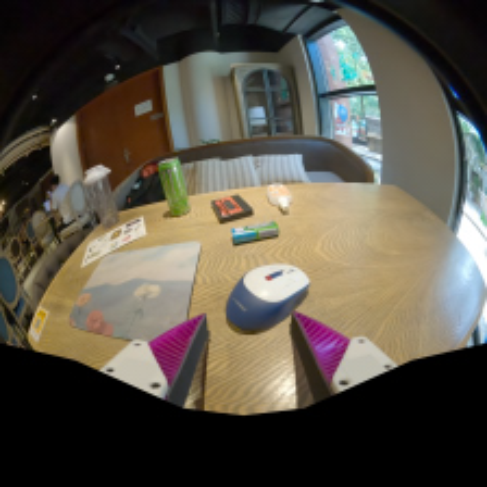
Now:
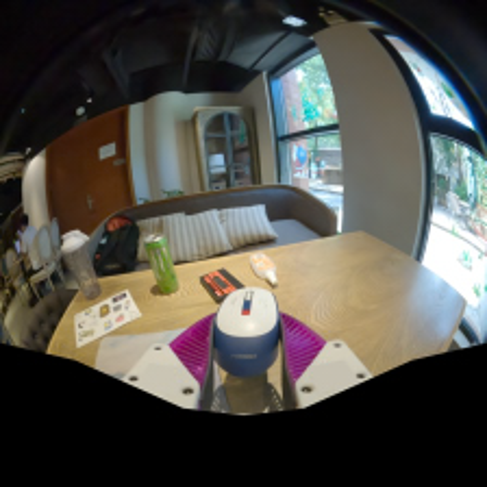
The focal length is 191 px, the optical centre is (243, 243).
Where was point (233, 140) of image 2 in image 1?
[274, 95]
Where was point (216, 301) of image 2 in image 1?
[220, 220]
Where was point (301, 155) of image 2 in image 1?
[342, 113]
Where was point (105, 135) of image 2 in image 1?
[140, 94]
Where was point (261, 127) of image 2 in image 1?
[302, 83]
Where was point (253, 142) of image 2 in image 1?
[294, 98]
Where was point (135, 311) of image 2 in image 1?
[142, 232]
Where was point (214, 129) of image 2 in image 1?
[253, 84]
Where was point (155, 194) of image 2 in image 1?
[194, 144]
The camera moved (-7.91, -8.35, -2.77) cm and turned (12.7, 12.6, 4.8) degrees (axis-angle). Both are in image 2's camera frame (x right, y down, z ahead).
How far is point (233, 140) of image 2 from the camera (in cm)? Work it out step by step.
Same point in image 1: (274, 95)
Lens distortion: too large to triangulate
Estimated depth ≈ 247.9 cm
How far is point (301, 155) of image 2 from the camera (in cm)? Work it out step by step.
Same point in image 1: (342, 113)
Lens distortion: too large to triangulate
Estimated depth ≈ 198.7 cm
